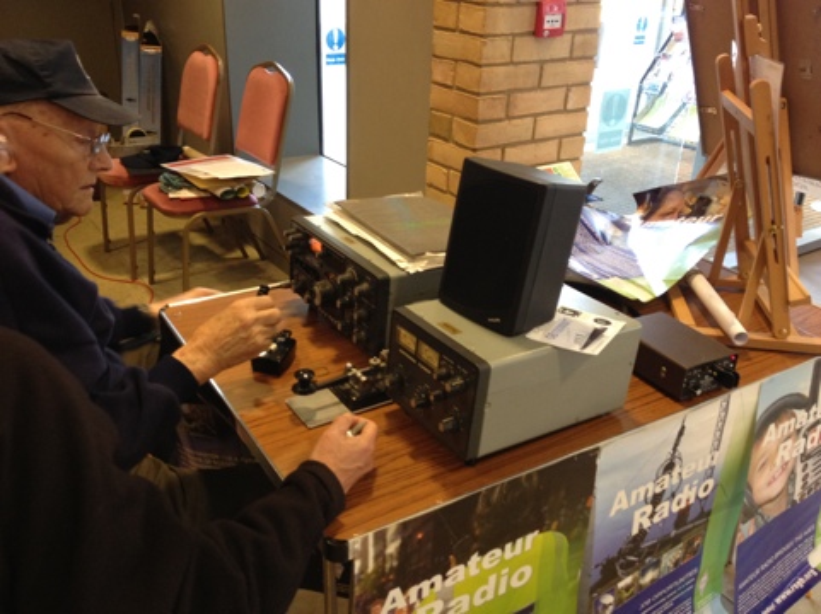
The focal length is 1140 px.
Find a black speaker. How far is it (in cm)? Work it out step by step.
Location: (509, 244)
Endpoints: (492, 330), (526, 166)
Size in the image = sqrt((526 - 492)^2 + (330 - 166)^2) = 167 px
Real size ≈ 25.6 cm
Depth = focal length * real size / size in the image = 1140 * 25.6 / 167 = 174.8 cm
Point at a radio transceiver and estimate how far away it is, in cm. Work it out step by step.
Location: (500, 377)
Endpoints: (390, 377), (630, 376)
Size in the image = sqrt((630 - 390)^2 + (377 - 376)^2) = 240 px
Real size ≈ 36.7 cm
Depth = focal length * real size / size in the image = 1140 * 36.7 / 240 = 174.3 cm
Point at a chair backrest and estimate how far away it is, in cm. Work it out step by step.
Location: (265, 115)
Endpoints: (268, 62), (270, 186)
Size in the image = sqrt((270 - 268)^2 + (186 - 62)^2) = 124 px
Real size ≈ 40.2 cm
Depth = focal length * real size / size in the image = 1140 * 40.2 / 124 = 369.6 cm
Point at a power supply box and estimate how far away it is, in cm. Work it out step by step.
Location: (683, 359)
Endpoints: (642, 340), (738, 384)
Size in the image = sqrt((738 - 642)^2 + (384 - 340)^2) = 106 px
Real size ≈ 18.0 cm
Depth = focal length * real size / size in the image = 1140 * 18.0 / 106 = 193.6 cm
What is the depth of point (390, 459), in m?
1.75
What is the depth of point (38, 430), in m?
1.36
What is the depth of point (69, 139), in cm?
179.8
